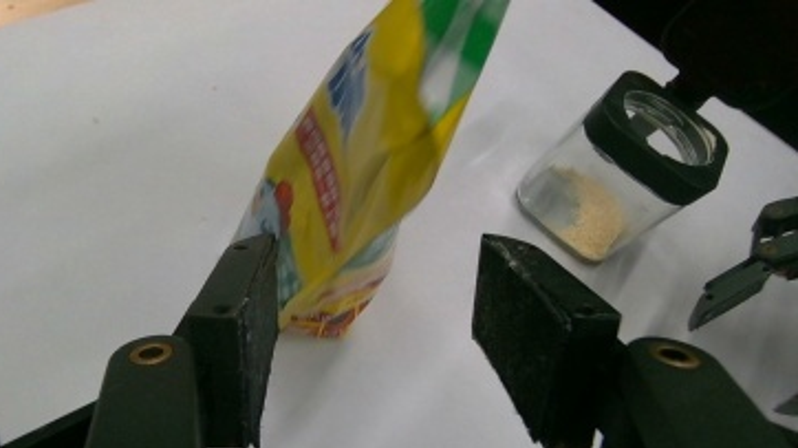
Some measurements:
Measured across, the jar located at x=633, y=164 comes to 0.070 metres.
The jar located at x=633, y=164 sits 0.252 metres from the camera.
